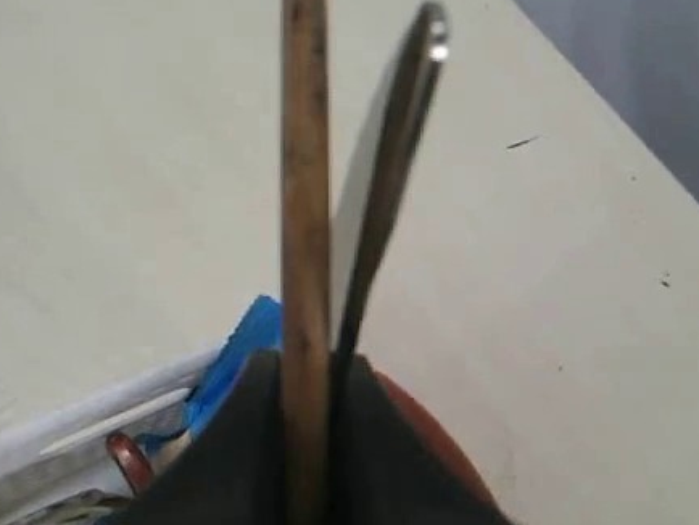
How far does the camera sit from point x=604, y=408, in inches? 16 inches
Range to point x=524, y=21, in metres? 0.49 metres
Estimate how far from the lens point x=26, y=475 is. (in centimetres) 25 centimetres
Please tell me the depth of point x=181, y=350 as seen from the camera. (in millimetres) 352 millimetres
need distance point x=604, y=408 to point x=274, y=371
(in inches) 13 inches
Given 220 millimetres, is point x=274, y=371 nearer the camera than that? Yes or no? Yes
